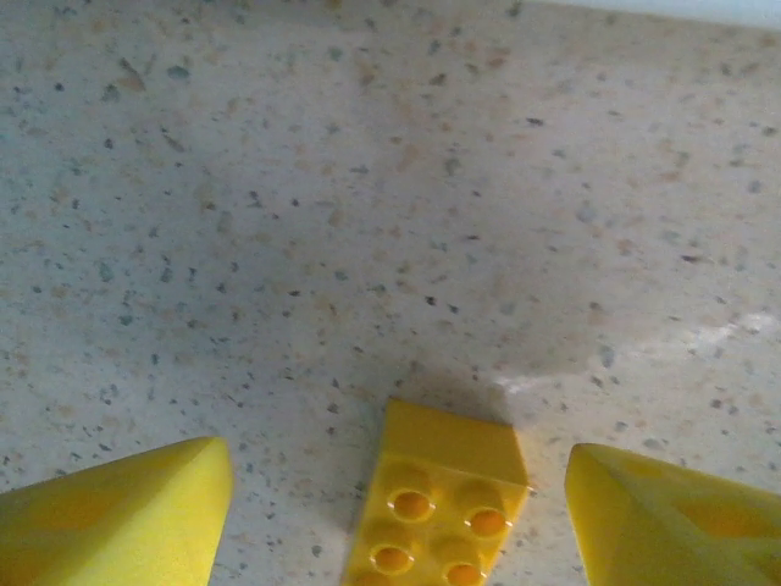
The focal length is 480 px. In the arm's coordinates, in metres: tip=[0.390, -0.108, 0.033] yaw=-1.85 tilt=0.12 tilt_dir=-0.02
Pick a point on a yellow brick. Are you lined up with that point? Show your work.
Yellow brick: pixel (446, 477)
Where the gripper would land: (397, 452)
Error right in the image ≈ 0.010 m
Error up in the image ≈ -0.005 m
Image right, in the arm's axes = (cos(yaw), sin(yaw)) = (cos(-1.85), sin(-1.85)) = (-0.276, -0.961)
Image up, in the arm's axes = (-sin(yaw), cos(yaw)) = (0.961, -0.276)
Move = error right · image right + error up · image up = 0.010 · (-0.276, -0.961) + (-0.005) · (0.961, -0.276) = (-0.008, -0.008) m
Target = tip + move = (0.390, -0.108) + (-0.008, -0.008) = (0.382, -0.116) m
Distance to move = √((-0.008)² + (-0.008)²) = 0.011 m
Lined up (within 0.02 m)? 0.011 < 0.02, so yes
